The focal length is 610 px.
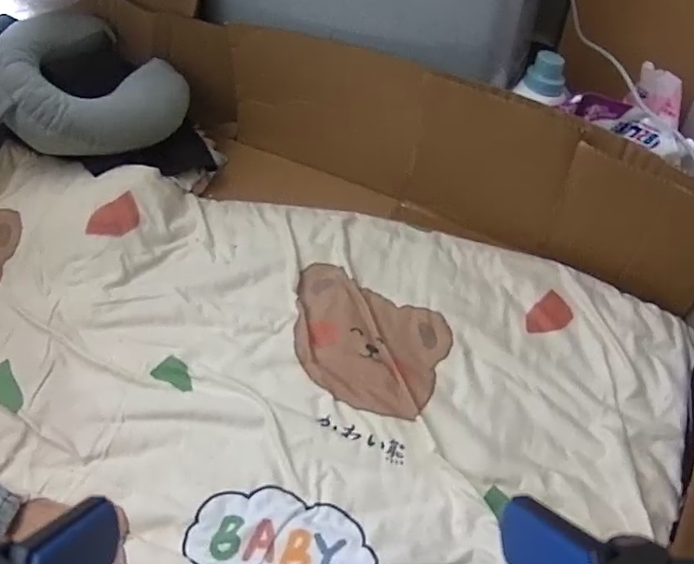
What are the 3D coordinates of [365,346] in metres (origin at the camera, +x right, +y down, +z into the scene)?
(0.022, 0.075, 0.695)

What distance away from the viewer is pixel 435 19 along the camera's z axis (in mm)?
733

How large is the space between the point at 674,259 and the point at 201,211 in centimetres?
63.3

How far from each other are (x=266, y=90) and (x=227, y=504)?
597 mm

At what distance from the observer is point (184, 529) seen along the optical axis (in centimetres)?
53.7

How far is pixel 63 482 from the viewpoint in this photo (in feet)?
1.81

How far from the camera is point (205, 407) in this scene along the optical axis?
626mm

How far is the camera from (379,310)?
732 millimetres

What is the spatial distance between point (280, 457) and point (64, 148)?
50.2 centimetres

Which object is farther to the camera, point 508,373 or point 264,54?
point 264,54

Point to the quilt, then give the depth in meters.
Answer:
(233, 308), 0.715 meters

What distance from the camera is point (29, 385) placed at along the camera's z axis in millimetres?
607

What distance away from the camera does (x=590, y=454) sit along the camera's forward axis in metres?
0.62

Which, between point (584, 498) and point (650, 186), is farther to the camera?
point (650, 186)

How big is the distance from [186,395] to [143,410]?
5.1cm

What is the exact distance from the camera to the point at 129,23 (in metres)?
0.83

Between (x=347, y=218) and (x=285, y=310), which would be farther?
(x=347, y=218)

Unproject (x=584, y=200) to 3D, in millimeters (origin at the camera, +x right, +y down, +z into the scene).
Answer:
(303, -110, 726)
